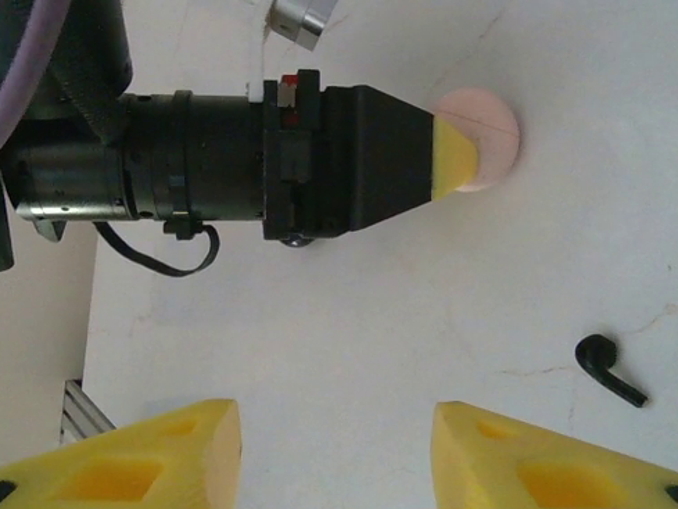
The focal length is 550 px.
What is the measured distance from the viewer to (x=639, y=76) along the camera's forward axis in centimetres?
22.8

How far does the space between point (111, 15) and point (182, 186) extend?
66 mm

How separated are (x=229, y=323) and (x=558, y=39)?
33.0 cm

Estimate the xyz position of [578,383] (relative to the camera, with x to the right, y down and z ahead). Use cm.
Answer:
(10.6, 5.7, 24.4)

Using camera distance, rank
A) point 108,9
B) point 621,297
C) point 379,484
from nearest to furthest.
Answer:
point 108,9
point 621,297
point 379,484

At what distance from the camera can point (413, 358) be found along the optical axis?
1.033 ft

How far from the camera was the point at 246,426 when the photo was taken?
44.0 cm

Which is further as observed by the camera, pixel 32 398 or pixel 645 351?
pixel 32 398

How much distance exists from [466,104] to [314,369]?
0.674 feet

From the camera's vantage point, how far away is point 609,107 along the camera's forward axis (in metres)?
0.24

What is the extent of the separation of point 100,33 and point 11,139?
6.0cm

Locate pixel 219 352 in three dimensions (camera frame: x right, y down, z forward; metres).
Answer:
(-0.104, 0.085, 0.476)

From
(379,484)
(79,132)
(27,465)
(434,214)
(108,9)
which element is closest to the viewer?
(27,465)

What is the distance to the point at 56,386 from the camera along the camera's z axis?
791 mm

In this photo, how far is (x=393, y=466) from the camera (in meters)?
0.32

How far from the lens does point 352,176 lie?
217mm

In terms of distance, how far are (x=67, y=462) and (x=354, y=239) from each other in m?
0.29

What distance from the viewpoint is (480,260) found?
28.4 cm

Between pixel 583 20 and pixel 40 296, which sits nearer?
pixel 583 20

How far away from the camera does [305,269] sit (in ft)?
1.28

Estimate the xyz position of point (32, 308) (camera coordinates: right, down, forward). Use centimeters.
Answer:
(-43.0, 7.6, 75.5)

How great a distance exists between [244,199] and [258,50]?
6.1 centimetres

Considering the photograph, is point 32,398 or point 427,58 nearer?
point 427,58
